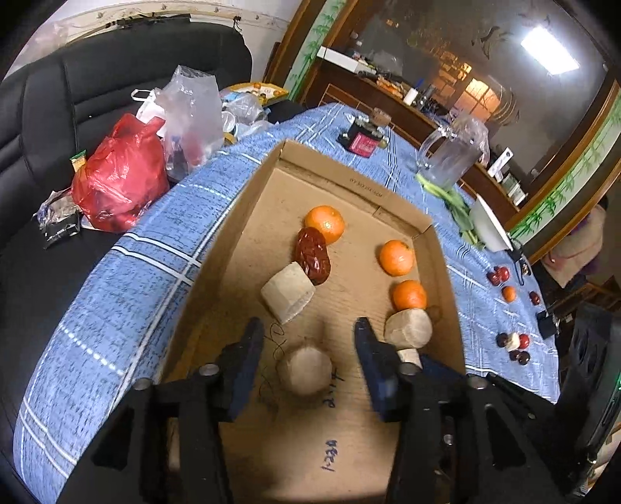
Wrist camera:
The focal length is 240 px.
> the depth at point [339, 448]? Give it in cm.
Approximately 11.7 centimeters
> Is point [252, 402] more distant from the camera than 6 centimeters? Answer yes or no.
Yes
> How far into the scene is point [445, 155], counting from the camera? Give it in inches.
Approximately 15.5 inches
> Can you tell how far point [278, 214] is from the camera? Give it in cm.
Approximately 20.7 centimeters
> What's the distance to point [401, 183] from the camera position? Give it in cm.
Approximately 38.4 centimeters
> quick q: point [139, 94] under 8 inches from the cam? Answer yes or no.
No
